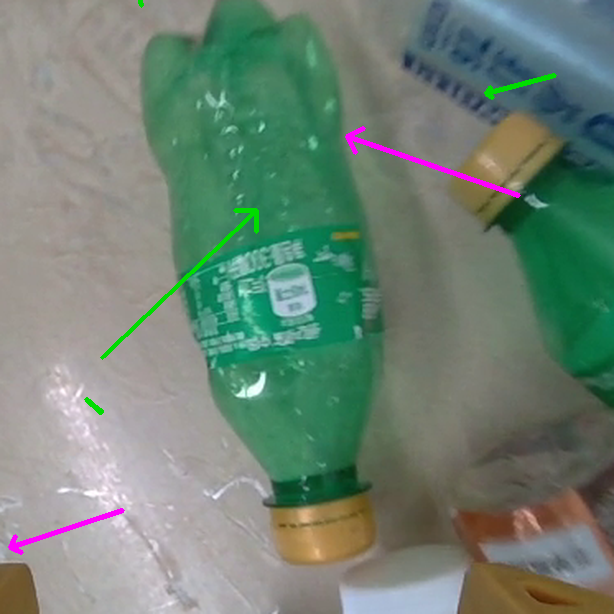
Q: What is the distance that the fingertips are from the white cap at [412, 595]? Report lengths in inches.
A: 3.5 inches
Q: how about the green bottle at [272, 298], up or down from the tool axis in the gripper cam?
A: up
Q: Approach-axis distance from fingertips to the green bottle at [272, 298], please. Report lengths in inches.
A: 3.5 inches
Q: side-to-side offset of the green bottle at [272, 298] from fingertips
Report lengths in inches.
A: 0.2 inches to the right
